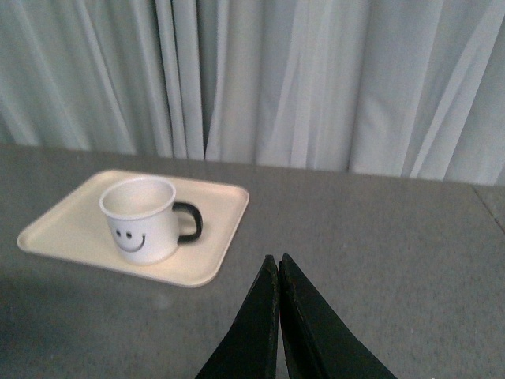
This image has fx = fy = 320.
Question: How about the mug, does it exceed 3 inches across?
A: No B: Yes
Answer: B

Question: What's the camera depth reading for the plate?
A: 27.5 inches B: 19.3 inches
Answer: B

Question: how far is the mug at pixel [143, 220] from the plate at pixel [214, 229] in real life
A: 2.6 inches B: 3.7 inches C: 5.4 inches
Answer: C

